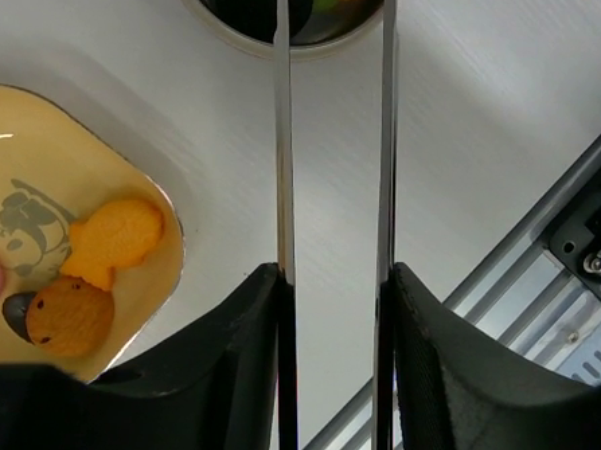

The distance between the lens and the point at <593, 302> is 341 mm.
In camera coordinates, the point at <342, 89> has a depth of 292 mm.
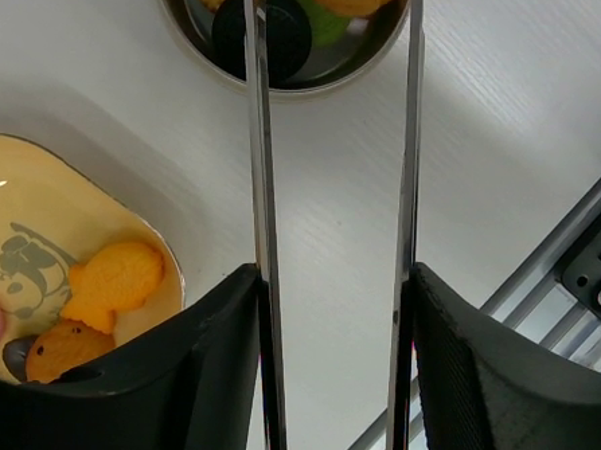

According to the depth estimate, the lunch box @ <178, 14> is 227 mm from the camera.
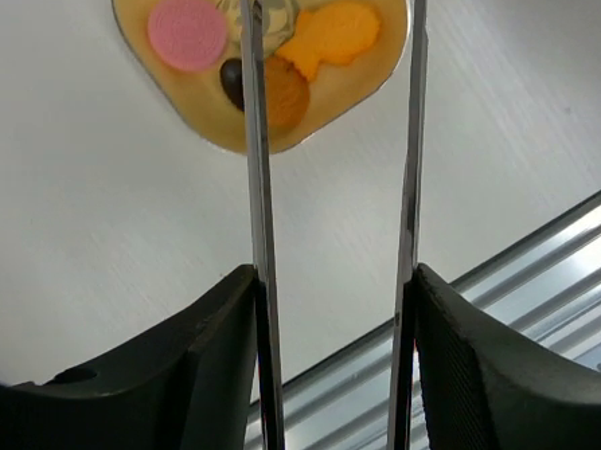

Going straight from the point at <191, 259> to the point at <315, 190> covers 95 mm.
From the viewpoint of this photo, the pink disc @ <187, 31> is 302 mm away.
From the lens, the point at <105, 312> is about 366 mm away.
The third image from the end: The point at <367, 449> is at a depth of 352 mm.
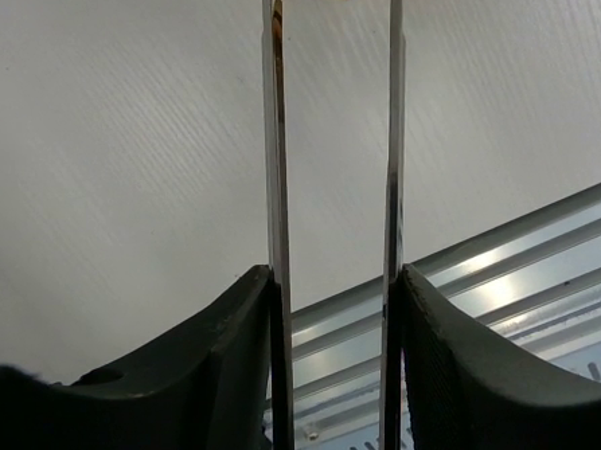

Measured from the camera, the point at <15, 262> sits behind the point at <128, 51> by 68 mm.
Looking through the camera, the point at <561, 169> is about 250 mm away.
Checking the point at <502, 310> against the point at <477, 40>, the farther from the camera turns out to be the point at <502, 310>.
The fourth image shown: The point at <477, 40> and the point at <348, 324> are 171 mm apart.
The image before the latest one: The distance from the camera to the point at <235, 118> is 313 mm.
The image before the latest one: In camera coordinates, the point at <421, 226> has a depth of 342 mm.
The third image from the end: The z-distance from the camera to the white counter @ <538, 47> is 283 mm.
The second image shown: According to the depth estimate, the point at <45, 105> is 272 mm from the camera.
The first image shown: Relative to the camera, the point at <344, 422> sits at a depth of 347 mm.
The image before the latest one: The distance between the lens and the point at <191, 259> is 354 mm.
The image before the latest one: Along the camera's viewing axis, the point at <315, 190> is 339 mm out.
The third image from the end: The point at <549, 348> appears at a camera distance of 328 mm.
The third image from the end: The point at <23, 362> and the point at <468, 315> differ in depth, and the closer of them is the point at <468, 315>.
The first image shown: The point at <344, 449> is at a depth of 352 mm.
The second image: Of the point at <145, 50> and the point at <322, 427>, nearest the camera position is the point at <145, 50>.
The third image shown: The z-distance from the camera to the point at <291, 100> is 313 mm.
